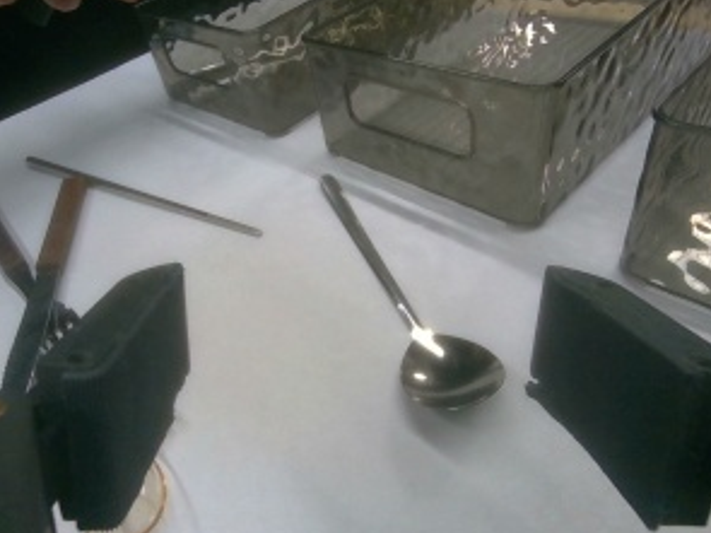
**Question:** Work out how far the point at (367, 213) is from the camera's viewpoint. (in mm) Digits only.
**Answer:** 295

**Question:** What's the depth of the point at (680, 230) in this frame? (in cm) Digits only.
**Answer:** 21

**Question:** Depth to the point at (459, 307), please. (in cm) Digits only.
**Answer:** 24

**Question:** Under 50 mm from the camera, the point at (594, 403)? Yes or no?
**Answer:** no

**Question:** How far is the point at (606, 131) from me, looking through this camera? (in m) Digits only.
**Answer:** 0.28

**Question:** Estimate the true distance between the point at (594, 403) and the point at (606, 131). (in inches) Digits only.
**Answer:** 9

